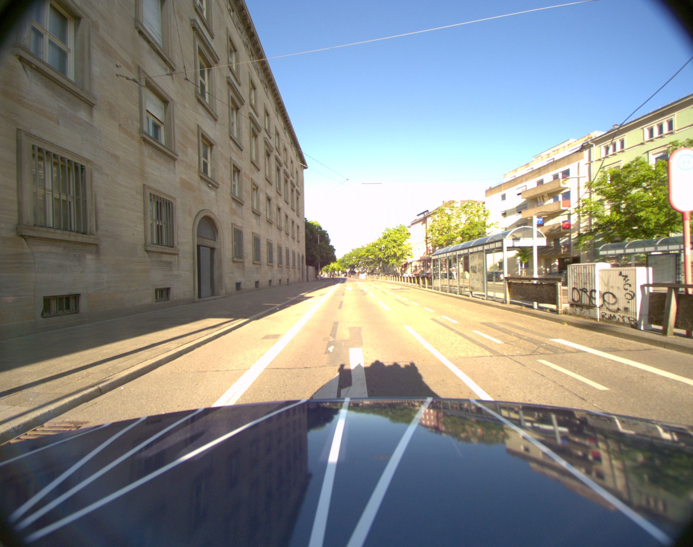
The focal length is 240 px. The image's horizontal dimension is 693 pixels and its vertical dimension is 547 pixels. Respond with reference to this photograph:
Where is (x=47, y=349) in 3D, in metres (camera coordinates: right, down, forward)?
(-6.38, 1.55, 5.16)

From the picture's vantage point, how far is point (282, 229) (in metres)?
27.0

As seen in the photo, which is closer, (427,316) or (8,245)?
(8,245)

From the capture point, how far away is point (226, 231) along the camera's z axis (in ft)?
48.7

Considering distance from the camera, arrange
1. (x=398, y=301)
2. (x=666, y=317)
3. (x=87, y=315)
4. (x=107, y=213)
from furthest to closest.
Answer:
1. (x=398, y=301)
2. (x=107, y=213)
3. (x=87, y=315)
4. (x=666, y=317)

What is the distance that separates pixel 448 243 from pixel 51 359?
4662 cm

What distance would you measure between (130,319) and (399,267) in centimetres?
7533

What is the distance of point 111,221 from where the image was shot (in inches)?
302

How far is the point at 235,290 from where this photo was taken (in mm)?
16016

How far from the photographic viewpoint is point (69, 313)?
21.7ft

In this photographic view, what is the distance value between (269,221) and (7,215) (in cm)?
1743

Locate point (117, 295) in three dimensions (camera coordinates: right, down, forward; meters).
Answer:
(-7.40, 0.61, 7.81)

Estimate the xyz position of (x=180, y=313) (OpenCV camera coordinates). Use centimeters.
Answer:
(-662, 147, 961)

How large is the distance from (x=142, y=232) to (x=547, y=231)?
4046 cm

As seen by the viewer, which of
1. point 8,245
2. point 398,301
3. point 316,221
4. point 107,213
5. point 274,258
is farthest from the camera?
point 316,221

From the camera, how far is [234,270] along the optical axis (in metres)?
15.7

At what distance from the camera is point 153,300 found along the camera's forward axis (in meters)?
9.42

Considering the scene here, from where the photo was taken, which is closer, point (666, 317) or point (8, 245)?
point (666, 317)

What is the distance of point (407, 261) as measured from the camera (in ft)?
240

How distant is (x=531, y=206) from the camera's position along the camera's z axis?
34859 millimetres

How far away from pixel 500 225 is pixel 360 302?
1486 inches

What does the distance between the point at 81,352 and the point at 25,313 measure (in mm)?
2099
